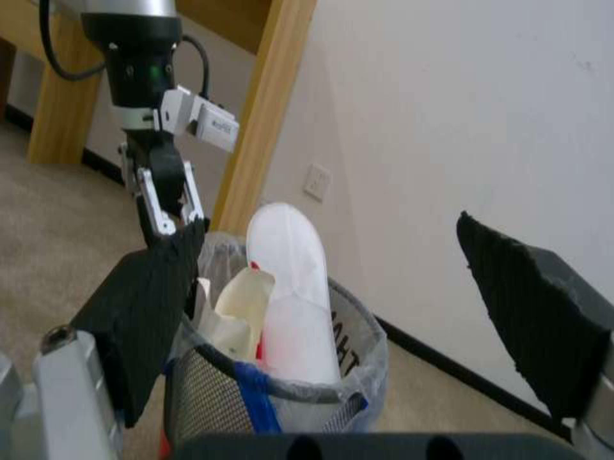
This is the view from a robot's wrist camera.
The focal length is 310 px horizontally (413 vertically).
Is point (456,98) out past 2900 millimetres from the camera? Return a boolean. False
Range to point (141,185)? No need to be exact. Around 247 millimetres
For the log: distance between point (456,98) and point (235,35)? No need to be exact. Around 828 millimetres
which one closer to camera, point (349,345) or point (226,39)? Point (349,345)
How far into the scene is point (228,87), counting from the camera? No need to be exact. Around 1182 millimetres
